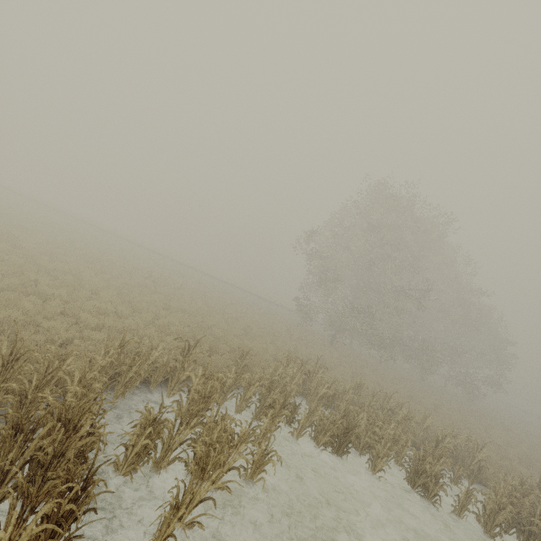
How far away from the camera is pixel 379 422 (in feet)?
33.2

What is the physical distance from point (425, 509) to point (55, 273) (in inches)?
706

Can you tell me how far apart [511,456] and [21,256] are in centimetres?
3063

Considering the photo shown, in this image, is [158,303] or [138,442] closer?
[138,442]

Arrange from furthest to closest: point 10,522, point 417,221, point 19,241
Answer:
point 417,221
point 19,241
point 10,522

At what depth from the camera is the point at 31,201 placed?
34156 millimetres

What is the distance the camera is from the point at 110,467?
18.3 ft

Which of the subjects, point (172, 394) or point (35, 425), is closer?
point (35, 425)

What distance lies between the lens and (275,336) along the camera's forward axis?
67.1 feet

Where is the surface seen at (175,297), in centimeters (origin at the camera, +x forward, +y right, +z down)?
(1911, -672, 188)

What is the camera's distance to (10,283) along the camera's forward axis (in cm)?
1065

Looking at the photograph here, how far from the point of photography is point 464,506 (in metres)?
8.89

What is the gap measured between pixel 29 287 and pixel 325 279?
70.5ft

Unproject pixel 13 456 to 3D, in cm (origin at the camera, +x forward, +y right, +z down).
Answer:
(392, -372, 269)

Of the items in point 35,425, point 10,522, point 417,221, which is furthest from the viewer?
point 417,221

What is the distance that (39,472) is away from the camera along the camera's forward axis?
4086mm

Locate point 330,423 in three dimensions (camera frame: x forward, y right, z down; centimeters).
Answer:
(952, 210, 537)

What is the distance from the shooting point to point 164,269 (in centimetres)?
3028

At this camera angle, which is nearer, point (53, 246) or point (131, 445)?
point (131, 445)

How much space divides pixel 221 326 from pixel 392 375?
20.1 m

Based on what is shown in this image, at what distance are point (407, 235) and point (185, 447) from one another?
24.4m
